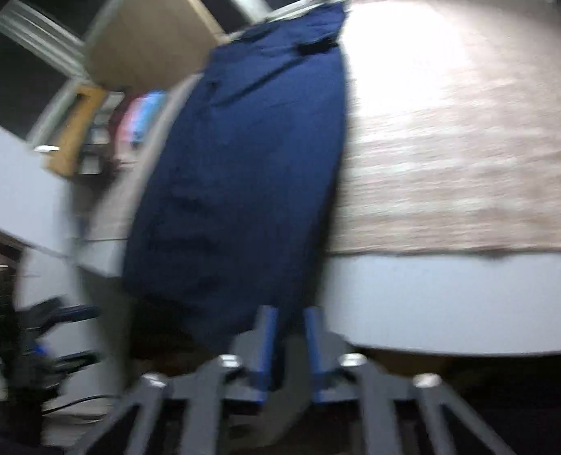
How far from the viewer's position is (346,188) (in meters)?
0.21

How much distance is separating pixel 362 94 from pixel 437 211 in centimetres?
16.9

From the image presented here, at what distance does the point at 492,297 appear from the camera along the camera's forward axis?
11.8 cm

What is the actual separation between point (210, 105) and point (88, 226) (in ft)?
1.94

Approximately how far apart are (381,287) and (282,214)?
4.27 inches

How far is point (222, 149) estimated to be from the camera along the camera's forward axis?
1.089 feet

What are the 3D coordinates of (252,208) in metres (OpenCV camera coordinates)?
(-0.028, -0.019, 0.250)

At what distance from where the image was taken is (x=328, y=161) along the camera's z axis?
230mm

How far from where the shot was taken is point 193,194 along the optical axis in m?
0.32

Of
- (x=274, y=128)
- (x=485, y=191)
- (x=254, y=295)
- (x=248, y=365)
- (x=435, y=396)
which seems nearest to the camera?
(x=435, y=396)

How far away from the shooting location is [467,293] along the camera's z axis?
12.9cm

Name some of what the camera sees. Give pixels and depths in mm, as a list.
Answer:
- beige checked cloth [472, 148]: 163 mm
- table [452, 294]: 135 mm

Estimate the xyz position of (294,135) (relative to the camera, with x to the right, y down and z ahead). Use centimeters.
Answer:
(1.5, -10.5, 27.1)

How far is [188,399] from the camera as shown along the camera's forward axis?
58 mm

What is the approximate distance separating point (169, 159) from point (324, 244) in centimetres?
33.9

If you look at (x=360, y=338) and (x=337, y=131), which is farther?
(x=337, y=131)

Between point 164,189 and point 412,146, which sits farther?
point 164,189

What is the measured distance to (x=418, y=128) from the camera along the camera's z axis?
7.78 inches
